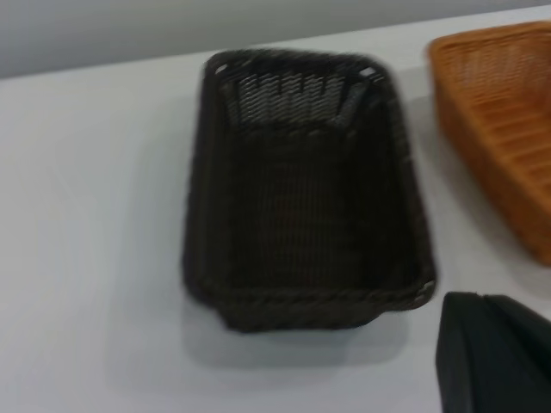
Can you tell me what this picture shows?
It shows an empty black basket and part of an orange-brown basket on a white surface, with a dark gripper part at the lower right edge.
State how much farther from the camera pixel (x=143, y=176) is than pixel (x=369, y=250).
Roughly 7.9 cm.
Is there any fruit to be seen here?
No, there is no fruit in view.
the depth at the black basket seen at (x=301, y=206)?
Roughly 56.2 cm.
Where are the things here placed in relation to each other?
A black basket is on a white surface, next to a brown basket on its right.
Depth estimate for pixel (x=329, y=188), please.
Roughly 58.1 cm.
